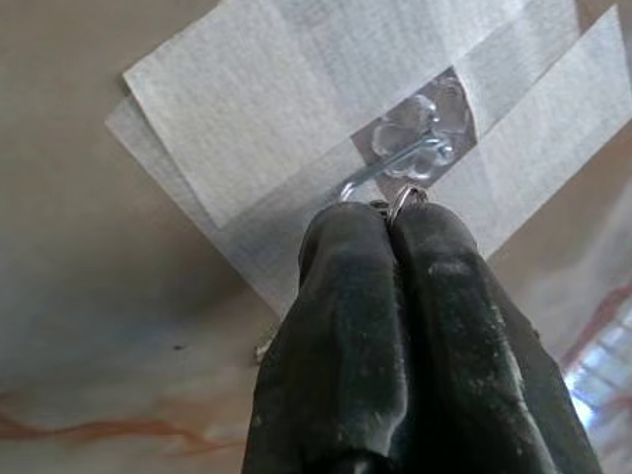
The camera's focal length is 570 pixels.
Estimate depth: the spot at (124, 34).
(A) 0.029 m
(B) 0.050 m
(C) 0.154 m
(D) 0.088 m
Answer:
D
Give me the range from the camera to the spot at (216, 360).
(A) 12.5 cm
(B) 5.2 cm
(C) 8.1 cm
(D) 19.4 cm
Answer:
A
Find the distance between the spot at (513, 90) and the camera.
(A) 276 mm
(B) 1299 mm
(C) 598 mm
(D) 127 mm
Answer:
D
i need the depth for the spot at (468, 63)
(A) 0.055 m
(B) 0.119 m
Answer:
B
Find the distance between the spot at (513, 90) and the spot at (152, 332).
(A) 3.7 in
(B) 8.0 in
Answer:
A
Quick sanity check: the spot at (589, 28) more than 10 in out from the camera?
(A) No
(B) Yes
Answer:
A
